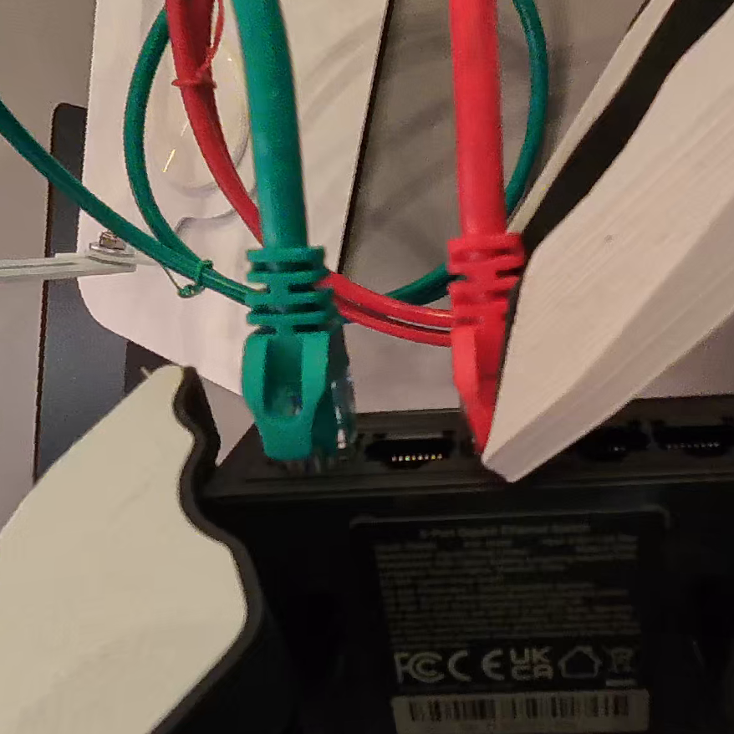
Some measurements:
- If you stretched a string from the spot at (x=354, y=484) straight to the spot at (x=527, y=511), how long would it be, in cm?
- Around 2.4 cm, point to point.
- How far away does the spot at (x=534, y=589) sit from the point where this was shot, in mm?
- Depth: 91 mm.
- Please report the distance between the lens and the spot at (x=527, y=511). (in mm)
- Somewhere near 87 mm.
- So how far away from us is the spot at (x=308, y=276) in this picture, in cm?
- The spot at (x=308, y=276) sits about 9.2 cm away.
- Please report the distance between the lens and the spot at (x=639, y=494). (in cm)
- I'd say 8.2 cm.
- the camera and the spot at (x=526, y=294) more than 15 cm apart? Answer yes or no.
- no
